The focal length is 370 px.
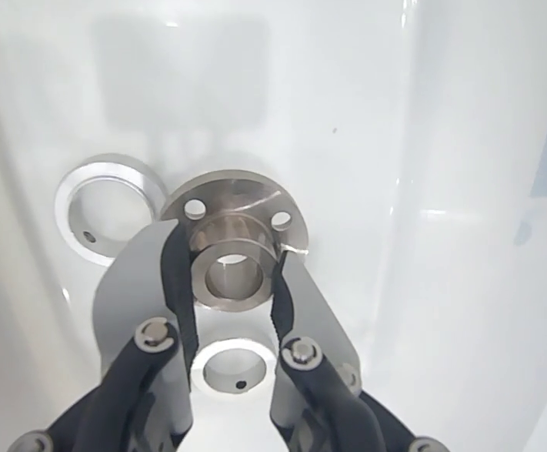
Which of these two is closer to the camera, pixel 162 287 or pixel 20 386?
pixel 162 287

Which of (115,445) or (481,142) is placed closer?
(115,445)

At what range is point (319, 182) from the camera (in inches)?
6.95

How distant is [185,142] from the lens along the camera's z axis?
159 mm

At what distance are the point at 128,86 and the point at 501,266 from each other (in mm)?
212

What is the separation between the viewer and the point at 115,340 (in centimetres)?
9.1

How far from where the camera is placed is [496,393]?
264 millimetres

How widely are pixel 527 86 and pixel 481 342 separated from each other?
0.492ft

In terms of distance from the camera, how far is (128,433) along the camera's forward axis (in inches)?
2.61

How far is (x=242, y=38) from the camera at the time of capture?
14.8 cm

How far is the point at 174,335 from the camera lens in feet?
0.30

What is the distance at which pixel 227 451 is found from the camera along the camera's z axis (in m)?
0.25

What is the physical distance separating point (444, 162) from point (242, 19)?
110mm

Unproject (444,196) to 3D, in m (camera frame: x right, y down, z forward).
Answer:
(0.083, -0.014, 0.191)

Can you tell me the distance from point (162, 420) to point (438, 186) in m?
0.16

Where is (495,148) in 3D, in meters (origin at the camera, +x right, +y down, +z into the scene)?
(0.104, -0.036, 0.185)

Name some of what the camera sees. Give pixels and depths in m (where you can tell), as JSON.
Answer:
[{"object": "flanged metal hub", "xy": [230, 200], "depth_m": 0.126}, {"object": "wide aluminium ring", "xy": [69, 197]}, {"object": "smaller pale ring", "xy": [221, 387]}]

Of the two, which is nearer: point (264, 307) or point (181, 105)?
point (181, 105)
